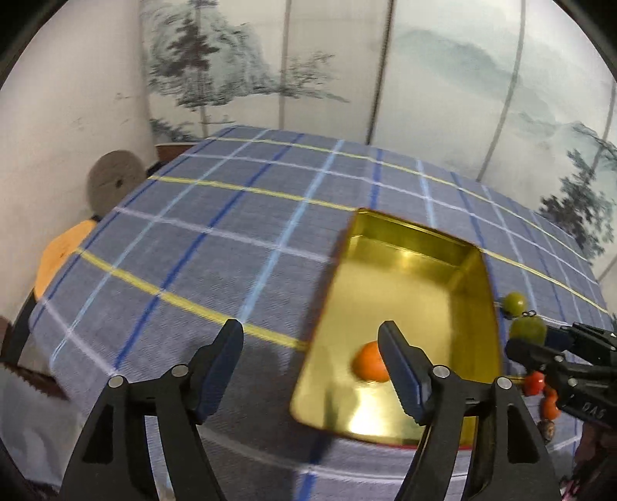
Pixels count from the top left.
### I want to know how far the point at (324, 365) is from the camera.
The point at (324, 365) sits about 0.195 m away.

### I'd like to know which is nearer the camera: the point at (337, 219) or the point at (450, 151).
Going with the point at (337, 219).

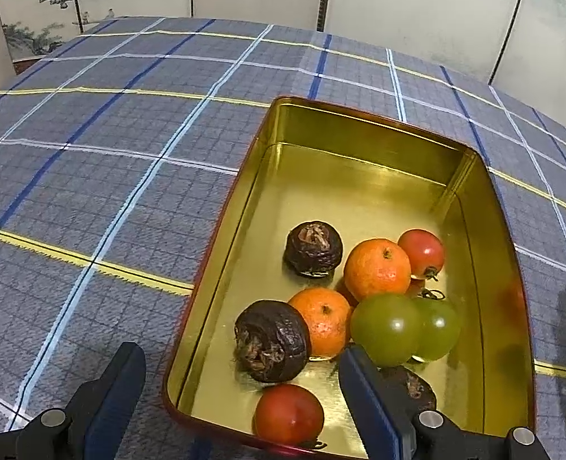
### I want to know how far the point at (210, 186) is from the camera.
The point at (210, 186) sits about 0.253 m away.

### I'd like to know which is nearer the camera: the point at (339, 338) or the point at (308, 207).
Going with the point at (339, 338).

